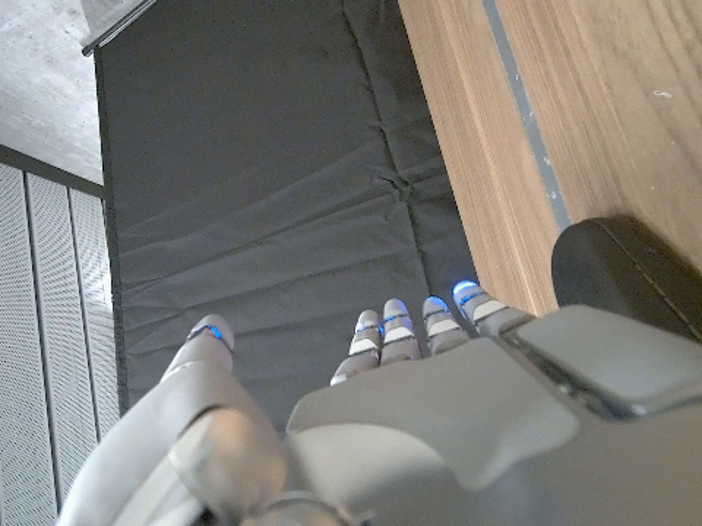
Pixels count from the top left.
Query: how far behind pixel column 505, row 72, depth-wise, is pixel column 79, row 398? (Unit: cm) Round it.
Result: Approximately 96 cm.
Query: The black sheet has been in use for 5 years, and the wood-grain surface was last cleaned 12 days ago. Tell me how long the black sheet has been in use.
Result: The black sheet has been in use for 5 years.
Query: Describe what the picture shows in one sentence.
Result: A grey robotic hand with blue lights on its fingertips reaches out in front of a creased black sheet, with a wood-grain surface to the right and perforated pale panels to the left.
Query: What distance is pixel column 228, row 209 from the camera at? (Unit: cm) Round it.
Result: That's 74 cm.
Query: What's the z-distance of pixel column 225, row 199 from the camera? (Unit: cm) Round it.
Result: I'd estimate 75 cm.
Query: Tell which is farther away: the point at column 638, row 278 or pixel column 48, row 300.
Result: Pixel column 48, row 300 is more distant.
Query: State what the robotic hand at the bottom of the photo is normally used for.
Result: It is normally used for grasping and moving objects.
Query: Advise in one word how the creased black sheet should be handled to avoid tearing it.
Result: Gently
